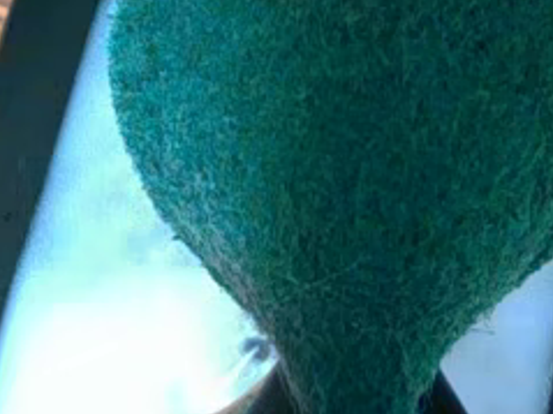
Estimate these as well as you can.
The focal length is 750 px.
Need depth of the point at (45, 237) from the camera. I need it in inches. 9.8 in or so.
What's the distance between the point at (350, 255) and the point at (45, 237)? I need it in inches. I'd say 7.6 in.
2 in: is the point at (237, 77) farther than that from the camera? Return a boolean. true
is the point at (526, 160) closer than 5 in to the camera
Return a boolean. true
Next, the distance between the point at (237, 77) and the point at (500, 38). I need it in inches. It comes to 1.0 in.
